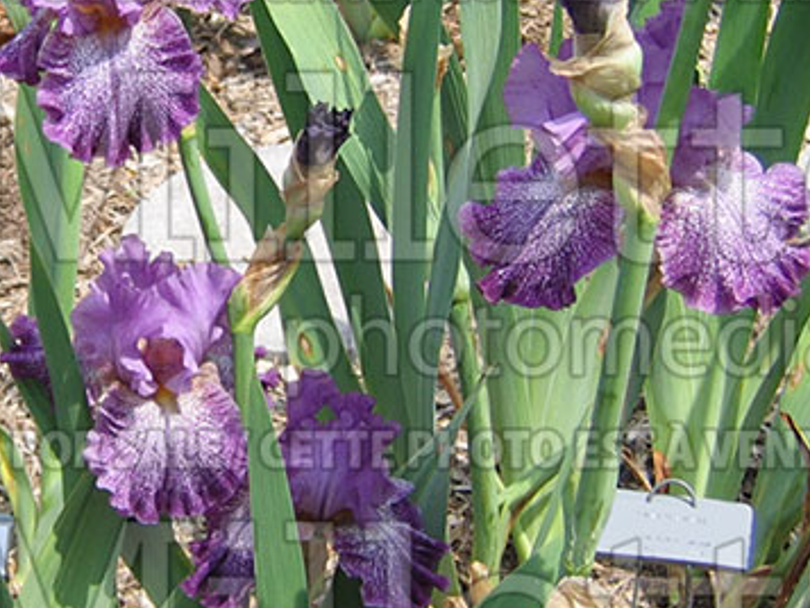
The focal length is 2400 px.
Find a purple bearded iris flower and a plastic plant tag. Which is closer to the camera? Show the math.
Purple bearded iris flower: pixel (586, 212), depth: about 91.1 cm
Plastic plant tag: pixel (679, 529), depth: about 108.0 cm
Depths: 91.1 < 108.0
Answer: purple bearded iris flower
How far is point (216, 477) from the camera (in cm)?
92.5
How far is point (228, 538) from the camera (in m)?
0.944
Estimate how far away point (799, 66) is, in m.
1.124
